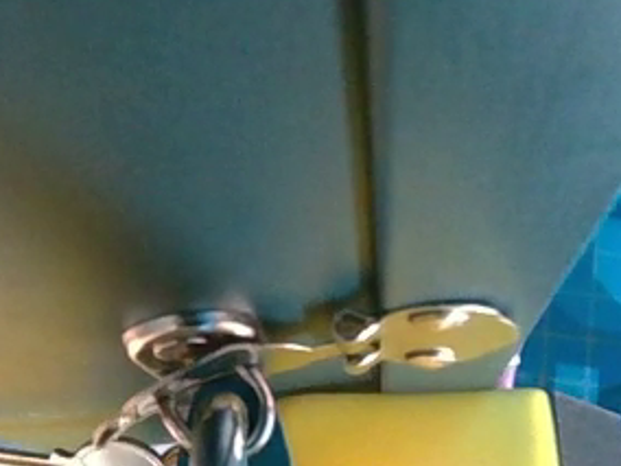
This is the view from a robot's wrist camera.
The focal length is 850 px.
What's the depth to the point at (547, 191)? [centimeters] Return JSON.
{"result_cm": 6.4}
How distant is the point at (464, 281) from the point at (261, 169)? [centimeters] Return JSON.
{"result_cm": 2.9}
how far past the point at (237, 436) is the point at (449, 359), depth-wise
[centimeters] Return JSON.
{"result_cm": 2.0}
Depth of the point at (353, 230) from the viewer? [centimeters] Return JSON.
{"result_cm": 6.5}
the point at (464, 281) further than 10 centimetres from cam
Return JSON.
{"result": false}
I need to know: is the point at (261, 169) over 7.4 centimetres from the camera? Return JSON.
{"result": false}
What's the length of the vector from the point at (449, 359) to the point at (237, 436)? [centimeters] Return JSON.
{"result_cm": 3.0}
